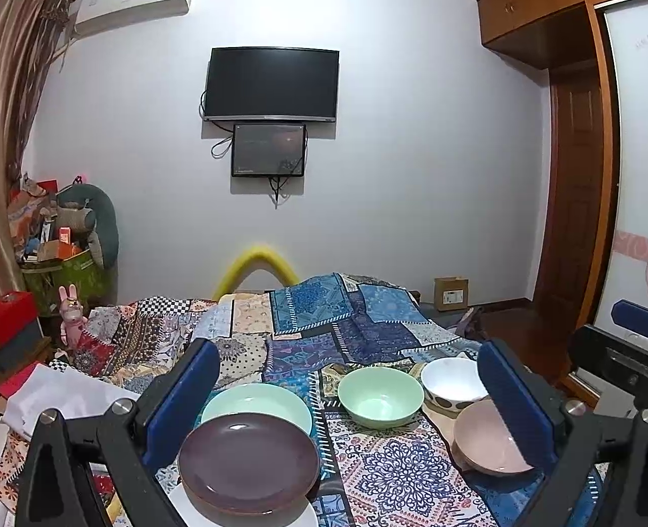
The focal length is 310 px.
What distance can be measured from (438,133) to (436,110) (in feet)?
0.513

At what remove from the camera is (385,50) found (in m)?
1.560

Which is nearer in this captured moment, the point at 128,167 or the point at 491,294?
the point at 128,167

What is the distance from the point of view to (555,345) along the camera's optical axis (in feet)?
5.477

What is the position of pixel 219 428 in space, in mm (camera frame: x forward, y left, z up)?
(405, 163, -248)

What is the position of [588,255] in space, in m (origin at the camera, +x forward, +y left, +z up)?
(1.558, -1.803, 0.036)

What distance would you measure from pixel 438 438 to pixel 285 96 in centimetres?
164.5

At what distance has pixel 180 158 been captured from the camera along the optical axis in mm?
1551

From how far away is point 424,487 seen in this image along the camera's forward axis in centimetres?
32.4

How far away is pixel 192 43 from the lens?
136.9cm

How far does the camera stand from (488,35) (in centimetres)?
152.1

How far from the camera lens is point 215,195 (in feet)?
5.391

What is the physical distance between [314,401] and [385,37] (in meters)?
1.976

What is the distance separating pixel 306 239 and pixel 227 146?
0.703 m

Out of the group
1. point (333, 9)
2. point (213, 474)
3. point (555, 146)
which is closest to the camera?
point (213, 474)

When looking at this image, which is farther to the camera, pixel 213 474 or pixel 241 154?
pixel 241 154

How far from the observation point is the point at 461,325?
1623 mm

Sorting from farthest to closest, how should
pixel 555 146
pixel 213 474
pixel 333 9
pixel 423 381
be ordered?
1. pixel 555 146
2. pixel 333 9
3. pixel 423 381
4. pixel 213 474

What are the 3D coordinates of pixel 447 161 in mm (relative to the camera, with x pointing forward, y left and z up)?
(1811, -789, 660)

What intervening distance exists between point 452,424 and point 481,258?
6.196 ft

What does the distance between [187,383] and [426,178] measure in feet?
6.389

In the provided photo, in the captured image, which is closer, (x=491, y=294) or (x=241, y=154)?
(x=241, y=154)

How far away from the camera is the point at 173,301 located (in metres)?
1.103
